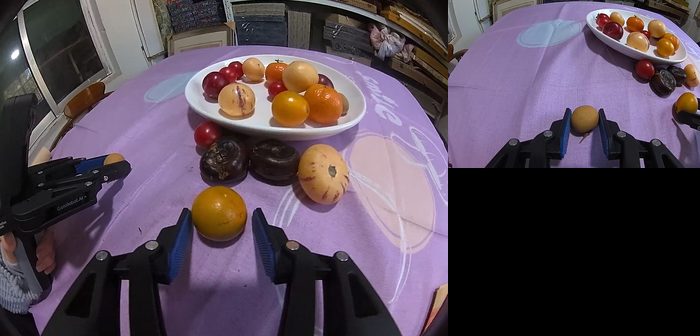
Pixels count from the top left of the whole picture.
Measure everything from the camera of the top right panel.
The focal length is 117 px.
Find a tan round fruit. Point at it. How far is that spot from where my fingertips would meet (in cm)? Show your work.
Where the fingertips would meet: pixel (585, 112), depth ≈ 13.1 cm
Tan round fruit: pixel (584, 118), depth ≈ 10.6 cm
Ahead = object depth - fingertip depth = 10.6 - 13.1 = -2.5 cm
Right of the fingertips ≈ 0.0 cm
Down from the fingertips ≈ -0.1 cm
Straight-line distance = sqrt(ahead^2 + right^2 + down^2) = sqrt((-2.5)^2 + 0.0^2 + (-0.1)^2) = 2.5 cm
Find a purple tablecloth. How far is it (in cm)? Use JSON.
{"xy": [527, 76], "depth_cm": 16.7}
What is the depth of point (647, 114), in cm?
13.3
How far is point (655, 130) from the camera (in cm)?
11.9
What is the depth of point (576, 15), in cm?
34.9
